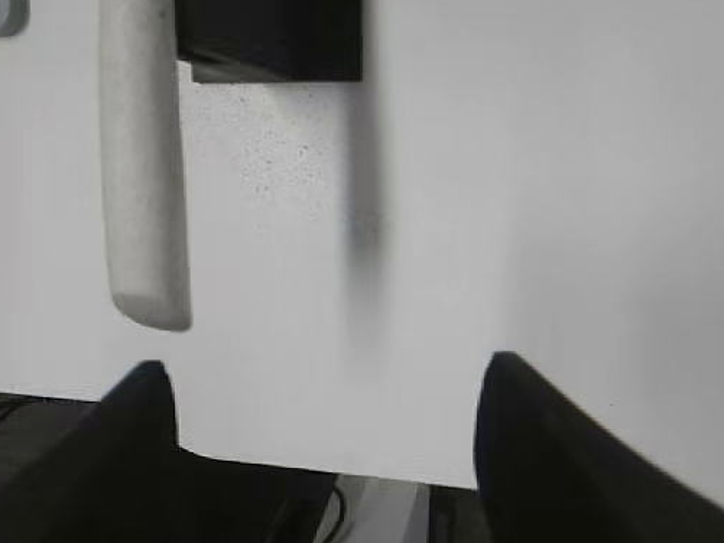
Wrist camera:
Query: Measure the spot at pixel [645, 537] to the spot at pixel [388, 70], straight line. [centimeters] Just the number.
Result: 27.0
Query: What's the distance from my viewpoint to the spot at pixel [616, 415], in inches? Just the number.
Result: 12.8
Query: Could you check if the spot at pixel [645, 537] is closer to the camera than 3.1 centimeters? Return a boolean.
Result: false
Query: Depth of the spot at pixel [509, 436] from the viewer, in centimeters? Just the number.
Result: 10.4
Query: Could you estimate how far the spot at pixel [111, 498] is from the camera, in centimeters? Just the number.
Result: 8.9
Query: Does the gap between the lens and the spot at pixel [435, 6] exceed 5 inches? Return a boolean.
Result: true
